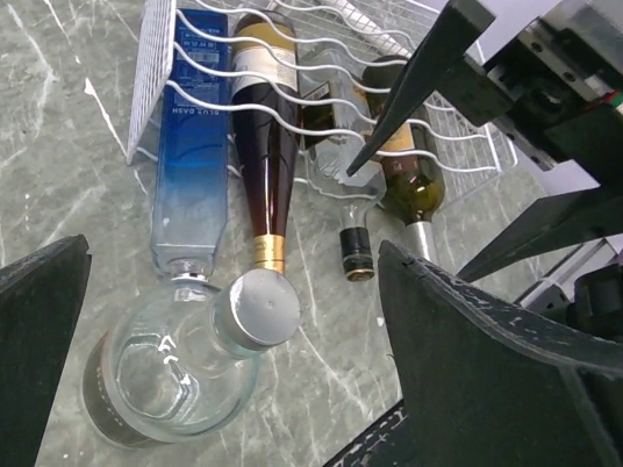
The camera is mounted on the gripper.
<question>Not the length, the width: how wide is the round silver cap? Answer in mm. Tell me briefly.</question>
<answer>Close to 34 mm.</answer>
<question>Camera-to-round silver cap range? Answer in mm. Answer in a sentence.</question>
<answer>The depth is 208 mm.</answer>
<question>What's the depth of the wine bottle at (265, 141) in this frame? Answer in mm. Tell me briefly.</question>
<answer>Estimated at 501 mm.</answer>
